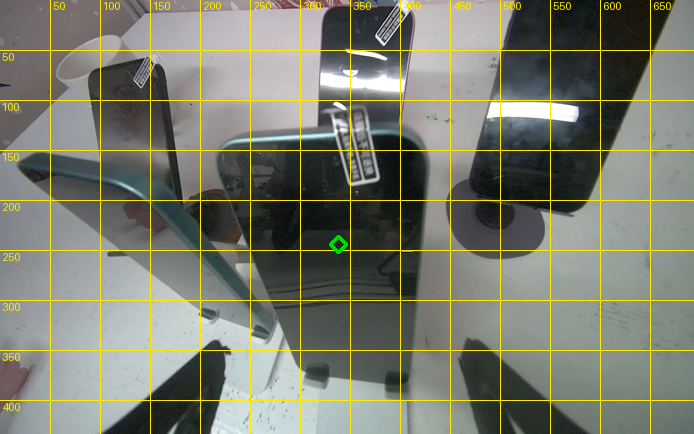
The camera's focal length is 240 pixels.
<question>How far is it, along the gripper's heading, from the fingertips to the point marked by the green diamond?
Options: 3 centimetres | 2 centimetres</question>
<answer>2 centimetres</answer>
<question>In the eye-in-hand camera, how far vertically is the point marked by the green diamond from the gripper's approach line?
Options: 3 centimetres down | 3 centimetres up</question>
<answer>3 centimetres up</answer>
